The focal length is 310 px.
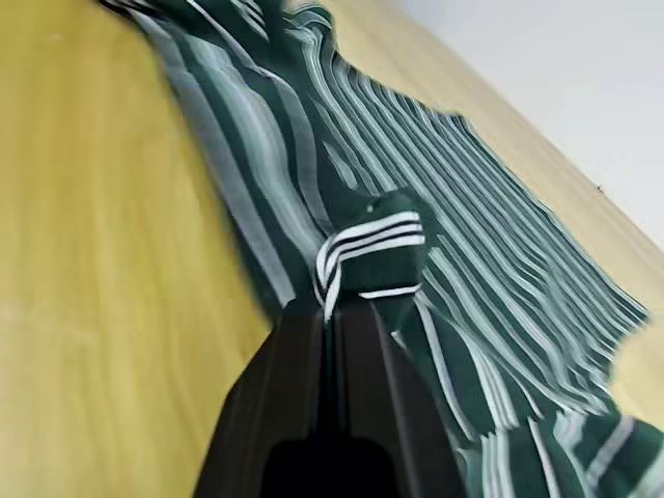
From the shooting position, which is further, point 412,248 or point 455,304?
point 455,304

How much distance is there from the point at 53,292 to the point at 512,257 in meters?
0.284

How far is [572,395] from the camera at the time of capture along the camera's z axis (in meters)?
0.182

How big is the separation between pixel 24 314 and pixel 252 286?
0.224 feet

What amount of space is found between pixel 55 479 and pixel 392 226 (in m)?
0.111

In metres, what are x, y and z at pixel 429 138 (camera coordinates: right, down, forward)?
(0.103, -0.138, 0.337)

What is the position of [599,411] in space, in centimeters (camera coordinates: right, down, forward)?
(15.6, 8.4, 18.3)

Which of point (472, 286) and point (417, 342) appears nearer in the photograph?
point (417, 342)

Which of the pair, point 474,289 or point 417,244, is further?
point 474,289

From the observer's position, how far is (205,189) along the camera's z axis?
147mm

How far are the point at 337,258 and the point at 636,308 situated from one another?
1.306ft

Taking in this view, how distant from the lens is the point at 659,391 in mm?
241

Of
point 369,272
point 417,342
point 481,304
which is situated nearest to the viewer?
point 369,272

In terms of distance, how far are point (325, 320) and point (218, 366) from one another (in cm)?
5.0

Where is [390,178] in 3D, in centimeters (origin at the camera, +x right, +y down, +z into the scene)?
(4.4, -6.7, 23.8)

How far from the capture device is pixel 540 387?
0.174 meters

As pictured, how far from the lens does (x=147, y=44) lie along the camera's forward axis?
0.627 ft

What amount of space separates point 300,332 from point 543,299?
23.8 centimetres

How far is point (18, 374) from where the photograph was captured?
0.271 ft

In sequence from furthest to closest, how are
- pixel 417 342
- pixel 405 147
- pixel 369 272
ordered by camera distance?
pixel 405 147
pixel 417 342
pixel 369 272

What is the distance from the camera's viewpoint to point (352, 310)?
79mm

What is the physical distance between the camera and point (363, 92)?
320mm

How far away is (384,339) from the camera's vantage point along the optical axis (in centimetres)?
7.0
